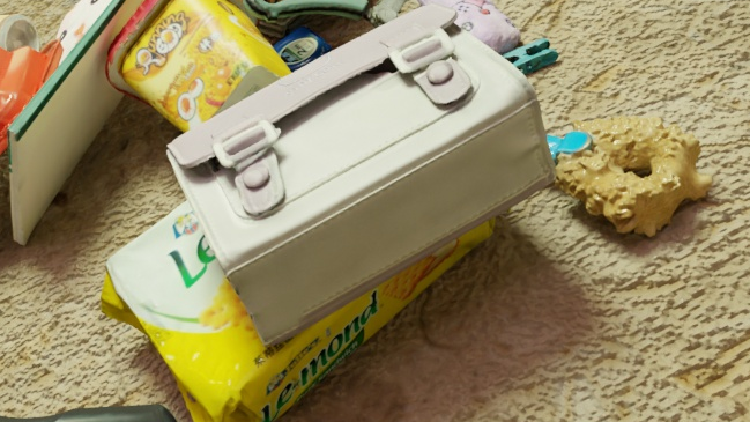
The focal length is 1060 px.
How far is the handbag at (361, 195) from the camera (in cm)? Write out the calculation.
Endpoints: (213, 252), (523, 73)
Physical size ≈ 21.3 cm
Size in the image = sqrt((523 - 213)^2 + (252 - 73)^2) = 358 px
Depth = focal length * physical size / size in the image = 1060 * 21.3 / 358 = 63.1 cm
